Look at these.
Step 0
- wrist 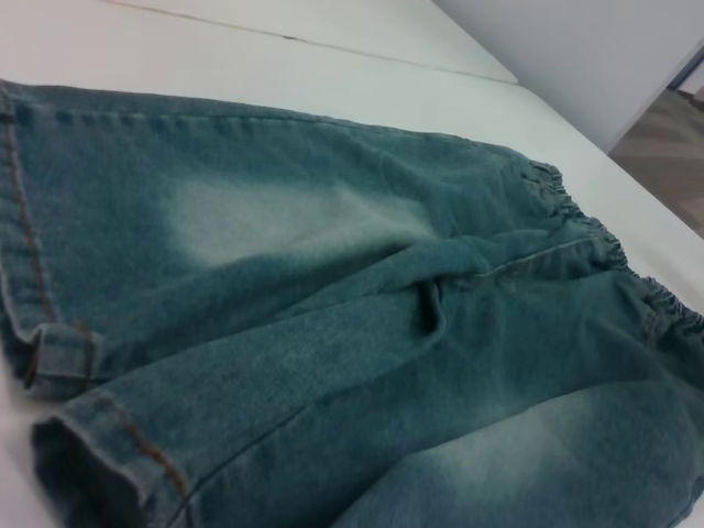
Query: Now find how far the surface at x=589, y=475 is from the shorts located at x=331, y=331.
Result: around 14.7 cm
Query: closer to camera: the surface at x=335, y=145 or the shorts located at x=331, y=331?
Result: the shorts located at x=331, y=331
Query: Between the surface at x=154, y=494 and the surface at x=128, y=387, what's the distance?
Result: around 3.8 cm
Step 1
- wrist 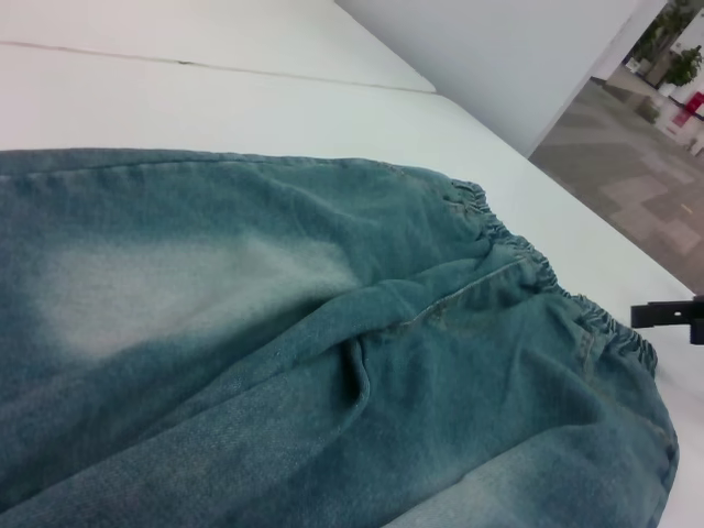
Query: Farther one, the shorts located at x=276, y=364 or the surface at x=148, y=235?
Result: the surface at x=148, y=235
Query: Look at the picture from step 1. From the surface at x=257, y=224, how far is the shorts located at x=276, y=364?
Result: around 13.4 cm
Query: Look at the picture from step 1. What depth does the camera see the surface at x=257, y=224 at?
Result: around 40.0 cm
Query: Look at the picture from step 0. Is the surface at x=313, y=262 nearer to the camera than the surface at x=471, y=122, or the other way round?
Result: the surface at x=313, y=262
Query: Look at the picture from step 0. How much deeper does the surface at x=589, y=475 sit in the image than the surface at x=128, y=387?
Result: around 10.1 cm
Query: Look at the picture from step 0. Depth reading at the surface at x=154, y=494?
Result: around 20.4 cm
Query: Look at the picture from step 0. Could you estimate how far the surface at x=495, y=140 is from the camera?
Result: around 68.7 cm
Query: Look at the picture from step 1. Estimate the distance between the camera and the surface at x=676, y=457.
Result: around 42.9 cm
